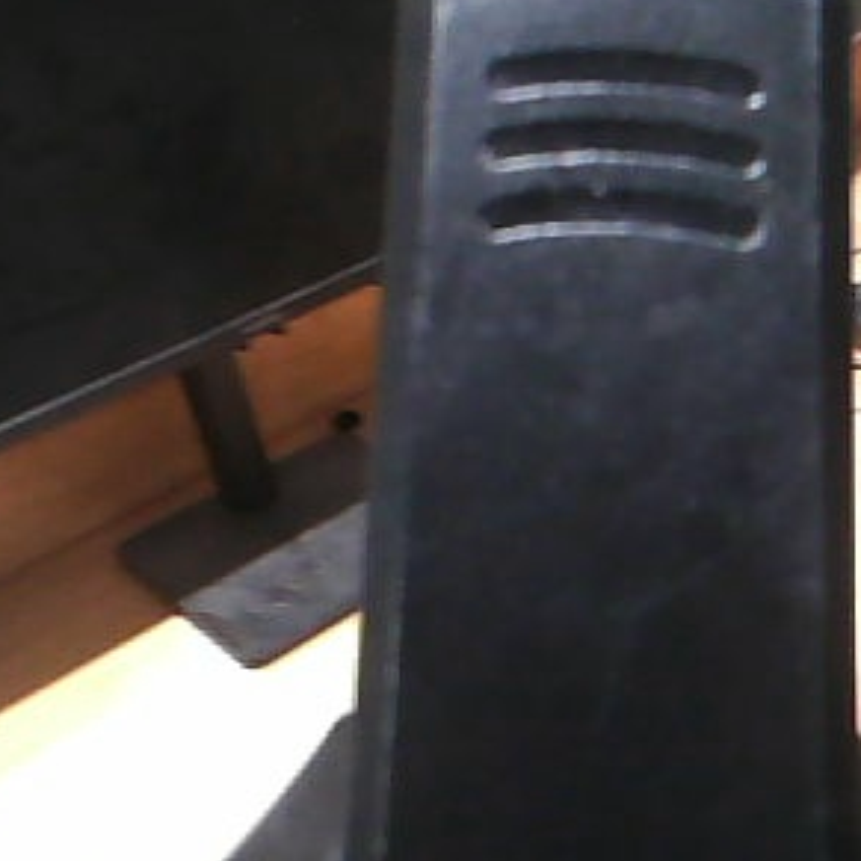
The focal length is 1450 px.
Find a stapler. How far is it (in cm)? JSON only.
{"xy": [610, 539], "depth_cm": 8.7}
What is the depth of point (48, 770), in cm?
71.2
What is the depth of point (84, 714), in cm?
74.8
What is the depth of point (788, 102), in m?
0.093
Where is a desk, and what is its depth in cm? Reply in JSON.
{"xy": [36, 832], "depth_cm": 67.2}
